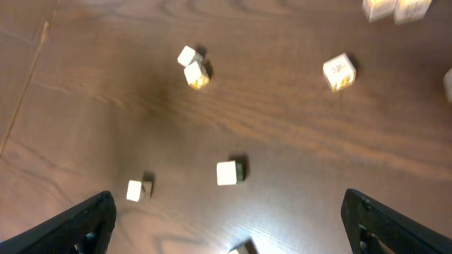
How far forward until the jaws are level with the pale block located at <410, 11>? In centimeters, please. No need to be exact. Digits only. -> 24
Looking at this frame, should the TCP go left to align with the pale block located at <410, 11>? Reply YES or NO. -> NO
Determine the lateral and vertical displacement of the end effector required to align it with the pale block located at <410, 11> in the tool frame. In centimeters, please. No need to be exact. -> 23 right / 8 up
